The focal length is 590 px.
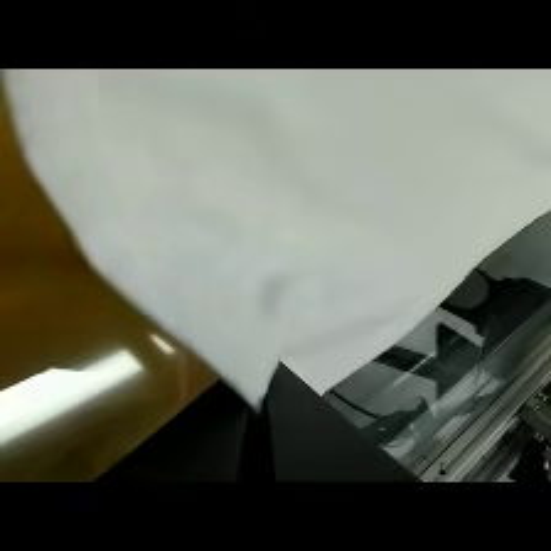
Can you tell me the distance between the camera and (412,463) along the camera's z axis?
485mm

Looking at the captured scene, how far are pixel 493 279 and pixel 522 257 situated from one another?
4.6cm

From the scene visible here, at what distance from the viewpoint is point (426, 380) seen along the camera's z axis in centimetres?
42.7

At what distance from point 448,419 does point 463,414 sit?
0.125 feet

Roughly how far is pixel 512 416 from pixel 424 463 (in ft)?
0.39

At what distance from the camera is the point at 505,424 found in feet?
1.77

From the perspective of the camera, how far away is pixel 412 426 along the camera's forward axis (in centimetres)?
41.3

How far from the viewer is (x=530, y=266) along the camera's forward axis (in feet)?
1.64

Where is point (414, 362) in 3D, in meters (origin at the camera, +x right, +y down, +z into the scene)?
(0.110, 0.055, 0.412)

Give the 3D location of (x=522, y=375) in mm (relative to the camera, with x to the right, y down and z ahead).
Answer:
(262, 89, 582)

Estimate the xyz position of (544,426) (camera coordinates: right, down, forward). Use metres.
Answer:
(0.266, 0.131, 0.545)

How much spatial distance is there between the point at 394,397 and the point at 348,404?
51mm

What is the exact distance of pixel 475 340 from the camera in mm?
466

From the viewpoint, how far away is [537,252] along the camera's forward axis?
498 mm

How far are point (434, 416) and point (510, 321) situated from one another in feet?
0.41

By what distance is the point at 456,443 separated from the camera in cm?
51.1

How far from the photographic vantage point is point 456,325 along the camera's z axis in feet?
1.44

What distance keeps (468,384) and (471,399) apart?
0.123 feet
